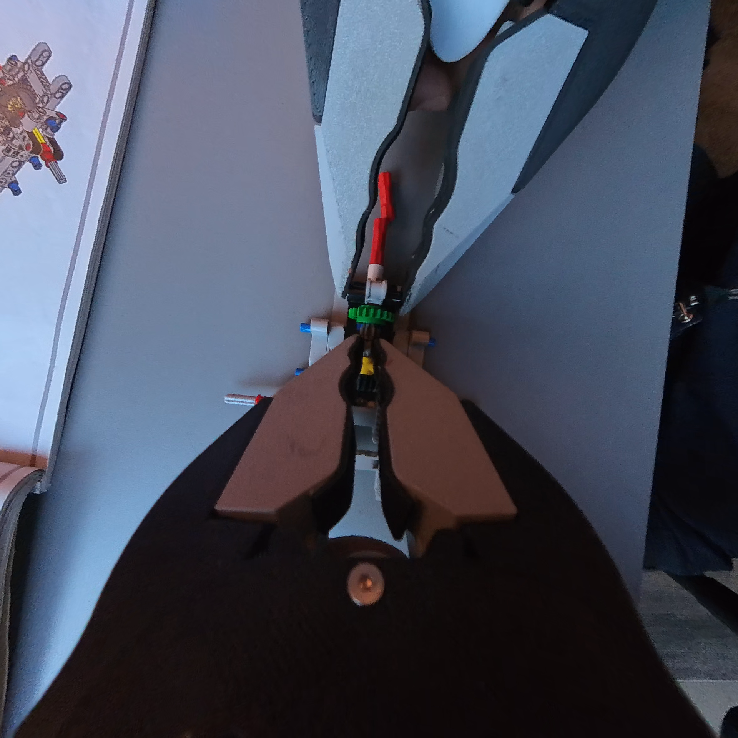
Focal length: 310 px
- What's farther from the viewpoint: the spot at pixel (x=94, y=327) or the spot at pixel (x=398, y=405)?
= spot at pixel (x=94, y=327)
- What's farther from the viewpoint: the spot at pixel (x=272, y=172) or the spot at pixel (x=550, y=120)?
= spot at pixel (x=272, y=172)
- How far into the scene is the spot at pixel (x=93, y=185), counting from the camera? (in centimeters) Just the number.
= 15.3
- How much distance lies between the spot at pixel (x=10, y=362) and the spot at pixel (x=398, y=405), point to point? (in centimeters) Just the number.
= 19.2
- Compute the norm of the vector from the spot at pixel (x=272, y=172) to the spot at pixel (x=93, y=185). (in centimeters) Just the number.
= 8.7
